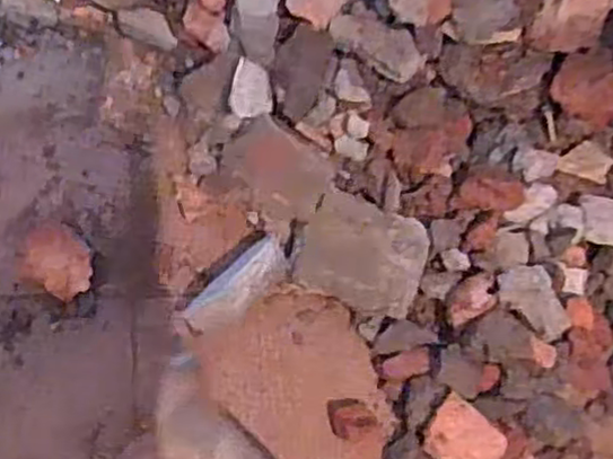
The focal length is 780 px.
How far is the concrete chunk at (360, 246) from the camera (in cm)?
56.3
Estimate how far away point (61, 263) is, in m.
0.543
